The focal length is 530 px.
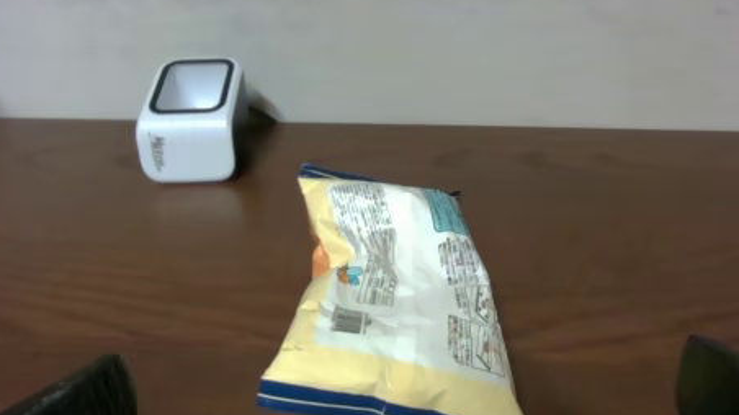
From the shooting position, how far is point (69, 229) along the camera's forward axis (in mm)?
450

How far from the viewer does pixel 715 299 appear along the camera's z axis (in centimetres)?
34.0

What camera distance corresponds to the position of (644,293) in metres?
0.35

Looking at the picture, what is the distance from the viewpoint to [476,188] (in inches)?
18.85

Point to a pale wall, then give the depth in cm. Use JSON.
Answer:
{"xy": [532, 8], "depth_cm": 52.7}

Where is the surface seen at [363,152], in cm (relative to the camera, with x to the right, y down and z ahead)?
(-0.5, -5.7, 54.9)

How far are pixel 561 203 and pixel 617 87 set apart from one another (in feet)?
0.64

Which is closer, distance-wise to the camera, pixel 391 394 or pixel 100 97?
pixel 391 394

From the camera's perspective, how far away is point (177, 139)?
48.5 cm

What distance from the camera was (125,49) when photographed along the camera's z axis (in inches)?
24.00

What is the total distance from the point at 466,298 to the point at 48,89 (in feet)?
1.96

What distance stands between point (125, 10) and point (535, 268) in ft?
1.67

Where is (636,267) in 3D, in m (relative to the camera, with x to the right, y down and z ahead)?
(0.192, 0.043, 0.372)

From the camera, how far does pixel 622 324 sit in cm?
32.6

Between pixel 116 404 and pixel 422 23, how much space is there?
52.4cm

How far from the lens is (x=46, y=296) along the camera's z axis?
378mm

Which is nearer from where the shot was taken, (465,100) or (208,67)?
(208,67)

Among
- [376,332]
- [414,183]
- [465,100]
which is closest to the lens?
[376,332]
